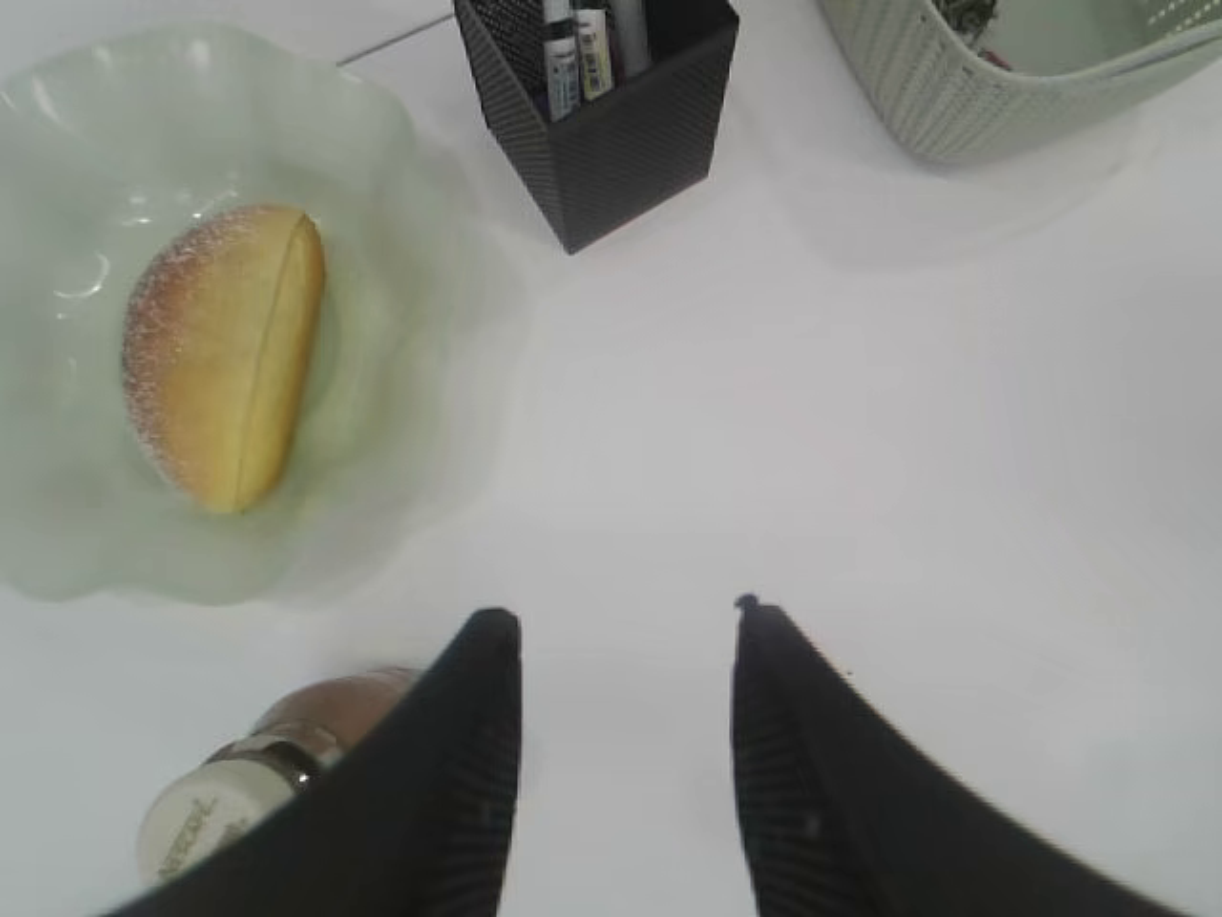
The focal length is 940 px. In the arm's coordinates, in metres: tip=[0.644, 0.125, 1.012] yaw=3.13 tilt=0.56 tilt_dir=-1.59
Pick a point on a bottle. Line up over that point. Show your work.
Bottle: at (260, 772)
Spot straight below the gripper: (615, 629)
Gap right in the image ≈ -0.094 m
Gap up in the image ≈ -0.035 m
Image right, in the arm's axes = (cos(yaw), sin(yaw)) = (cos(3.13), sin(3.13)) = (-1.000, 0.012)
Image up, in the arm's axes = (-sin(yaw), cos(yaw)) = (-0.012, -1.000)
Move = gap right × image right + gap up × image up = -0.094 × (-1.000, 0.012) + (-0.035) × (-0.012, -1.000) = (0.094, 0.034) m
Target = tip + move = (0.644, 0.125) + (0.094, 0.034) = (0.738, 0.159) m
Length of the move = √(0.094² + 0.034²) = 0.100 m
Lined up before the move (within 0.02 m)? 0.100 ≥ 0.02, so no
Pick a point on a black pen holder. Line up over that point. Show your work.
Black pen holder: at (600, 167)
Spot straight below the gripper: (615, 629)
Gap right in the image ≈ -0.007 m
Gap up in the image ≈ 0.159 m
Image right, in the arm's axes = (cos(yaw), sin(yaw)) = (cos(3.13), sin(3.13)) = (-1.000, 0.012)
Image up, in the arm's axes = (-sin(yaw), cos(yaw)) = (-0.012, -1.000)
Move = gap right × image right + gap up × image up = -0.007 × (-1.000, 0.012) + 0.159 × (-0.012, -1.000) = (0.005, -0.159) m
Target = tip + move = (0.644, 0.125) + (0.005, -0.159) = (0.649, -0.034) m
Length of the move = √(0.005² + (-0.159)²) = 0.159 m
Lined up before the move (within 0.02 m)? 0.159 ≥ 0.02, so no
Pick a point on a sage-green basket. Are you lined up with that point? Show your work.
Sage-green basket: at (951, 106)
Spot straight below the gripper: (615, 629)
Gap right in the image ≈ 0.116 m
Gap up in the image ≈ 0.182 m
Image right, in the arm's axes = (cos(yaw), sin(yaw)) = (cos(3.13), sin(3.13)) = (-1.000, 0.012)
Image up, in the arm's axes = (-sin(yaw), cos(yaw)) = (-0.012, -1.000)
Move = gap right × image right + gap up × image up = 0.116 × (-1.000, 0.012) + 0.182 × (-0.012, -1.000) = (-0.118, -0.181) m
Target = tip + move = (0.644, 0.125) + (-0.118, -0.181) = (0.526, -0.056) m
Length of the move = √((-0.118)² + (-0.181)²) = 0.216 m
Lined up (within 0.02 m)? 0.216 ≥ 0.02, so no
